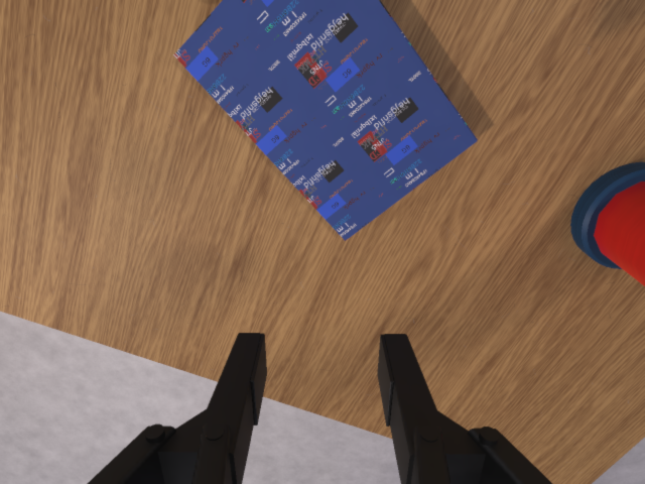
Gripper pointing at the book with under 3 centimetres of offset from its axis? No.
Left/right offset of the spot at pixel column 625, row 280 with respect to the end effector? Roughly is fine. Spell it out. Twenty-eight centimetres right.
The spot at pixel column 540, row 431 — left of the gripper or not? No.
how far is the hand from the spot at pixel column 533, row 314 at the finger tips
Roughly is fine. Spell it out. Thirty-two centimetres.
